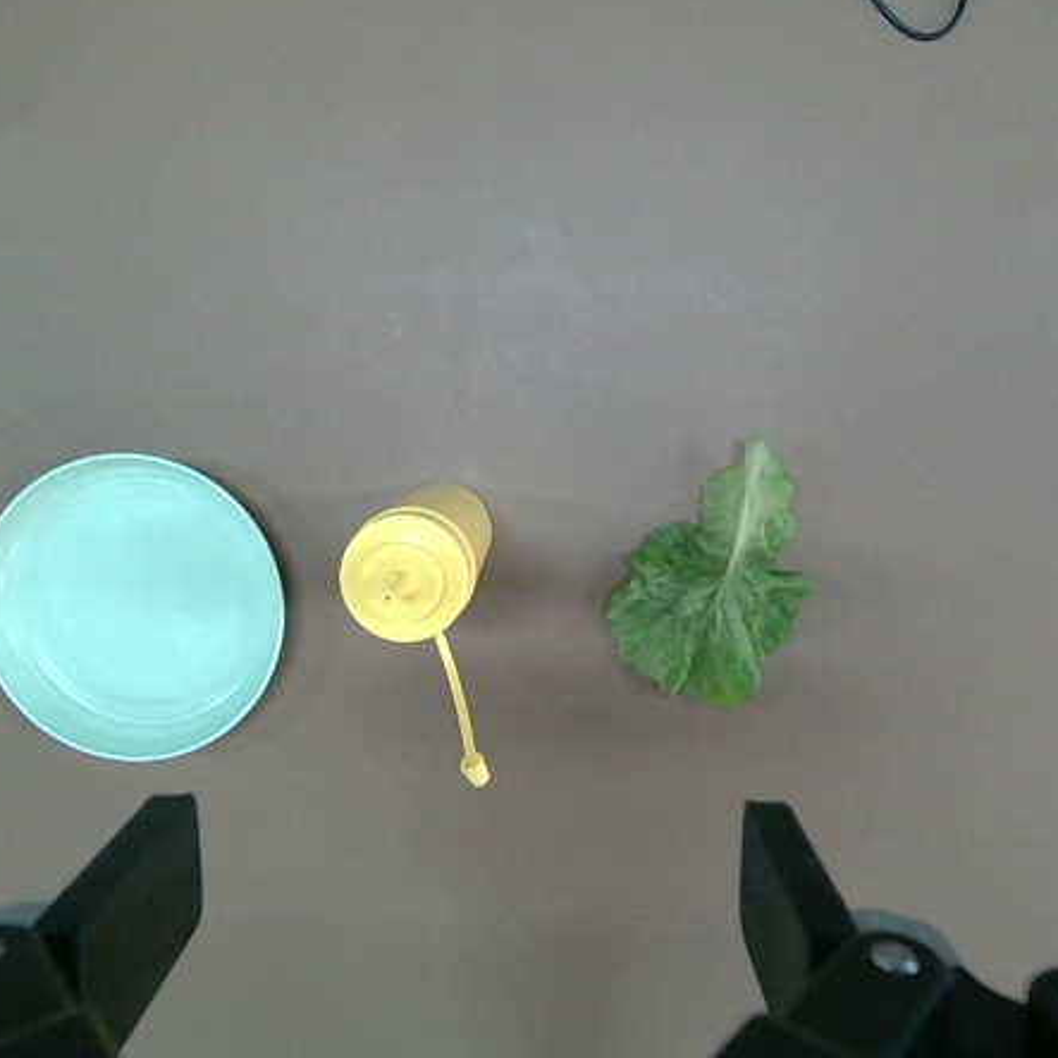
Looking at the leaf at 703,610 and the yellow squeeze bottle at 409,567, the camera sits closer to the yellow squeeze bottle.
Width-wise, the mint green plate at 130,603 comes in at 20 centimeters.
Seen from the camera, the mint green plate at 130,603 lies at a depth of 60 centimeters.
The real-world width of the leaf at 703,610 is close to 14 centimeters.
